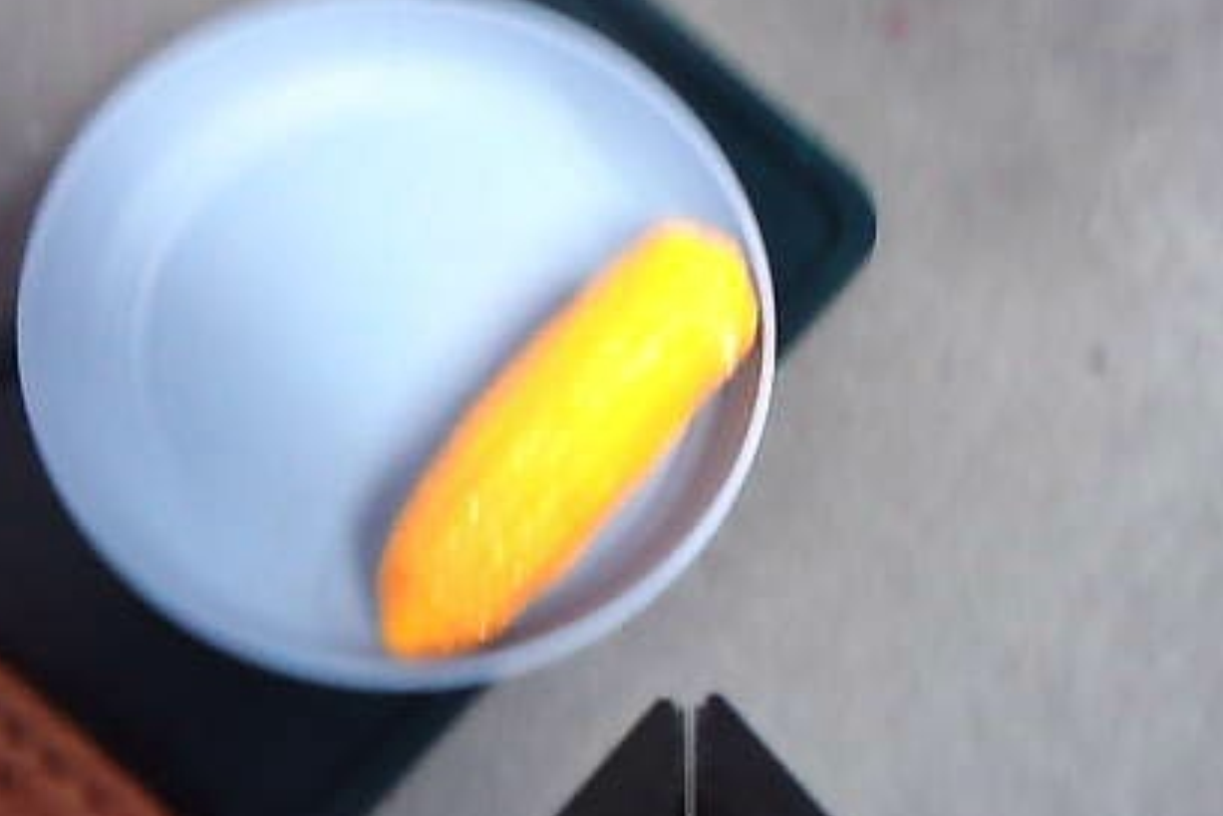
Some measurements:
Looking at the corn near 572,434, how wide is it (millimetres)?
48 mm
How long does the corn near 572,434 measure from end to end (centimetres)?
14 cm
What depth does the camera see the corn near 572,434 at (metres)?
0.35 m
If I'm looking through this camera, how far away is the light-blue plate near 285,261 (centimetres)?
40 cm
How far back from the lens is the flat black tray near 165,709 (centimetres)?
35 cm
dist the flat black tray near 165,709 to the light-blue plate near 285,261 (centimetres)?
13 cm
